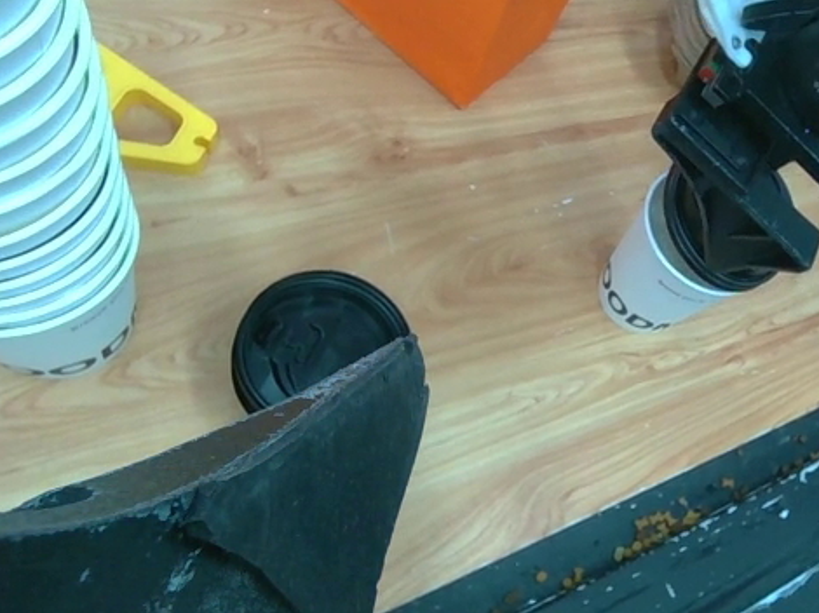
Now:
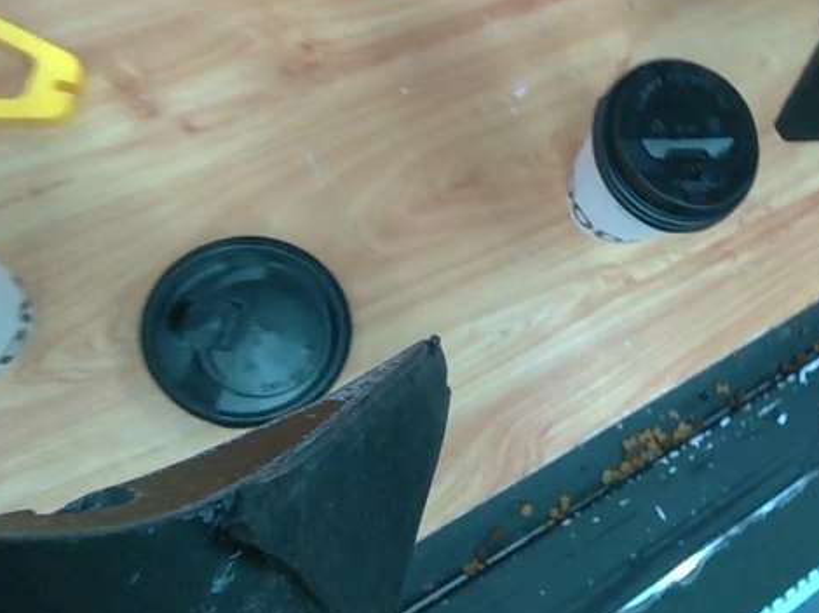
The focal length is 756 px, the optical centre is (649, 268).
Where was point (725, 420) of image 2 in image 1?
[732, 509]
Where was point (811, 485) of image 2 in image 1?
[812, 580]
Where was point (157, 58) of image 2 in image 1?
[275, 134]
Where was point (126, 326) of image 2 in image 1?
[207, 346]
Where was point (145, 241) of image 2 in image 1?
[238, 276]
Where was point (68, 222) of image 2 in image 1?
[176, 252]
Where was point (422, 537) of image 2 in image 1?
[444, 582]
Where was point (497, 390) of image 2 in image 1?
[528, 450]
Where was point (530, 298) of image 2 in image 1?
[563, 372]
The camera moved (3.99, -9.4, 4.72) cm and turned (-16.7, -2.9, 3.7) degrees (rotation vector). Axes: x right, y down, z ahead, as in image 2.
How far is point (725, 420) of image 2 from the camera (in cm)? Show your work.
In image 1: (732, 509)
Lens distortion: small
With the camera's turn undone = (732, 509) rotated by (16.7, 2.9, -3.7) degrees = (774, 275)
Shift in y = 275 - 420 = -145 px
Pixels from centre = 275 - 268 = 7 px
Depth = (focal length · move down - pixels from centre · move ahead) / shift = (756 · (-9.4) - 7 · 4.72) / (-145) = (-7106.4 - 33.04) / (-145) = -7139.44 / (-145) = 49.2 cm
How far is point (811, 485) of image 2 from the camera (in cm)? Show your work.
In image 1: (812, 580)
Lens distortion: small
With the camera's turn undone = (812, 580) rotated by (16.7, 2.9, -3.7) degrees = (852, 335)
Shift in y = 335 - 485 = -150 px
Pixels from centre = 335 - 268 = 67 px
Depth = (focal length · move down - pixels from centre · move ahead) / shift = (756 · (-9.4) - 67 · 4.72) / (-150) = (-7106.4 - 316.24) / (-150) = -7422.64 / (-150) = 49.5 cm
